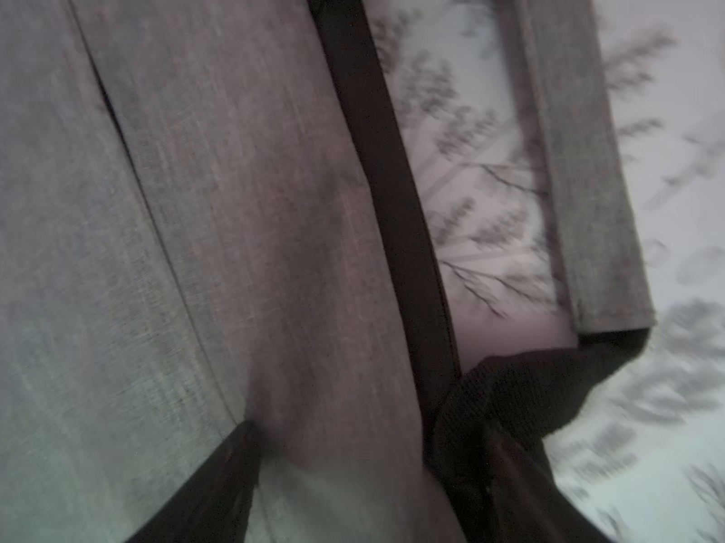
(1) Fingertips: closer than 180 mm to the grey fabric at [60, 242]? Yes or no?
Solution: yes
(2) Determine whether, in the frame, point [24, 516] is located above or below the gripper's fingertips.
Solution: below
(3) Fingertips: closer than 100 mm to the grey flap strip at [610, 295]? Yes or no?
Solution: yes
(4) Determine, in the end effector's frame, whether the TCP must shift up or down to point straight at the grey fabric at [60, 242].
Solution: up
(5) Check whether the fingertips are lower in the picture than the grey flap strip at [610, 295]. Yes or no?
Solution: yes
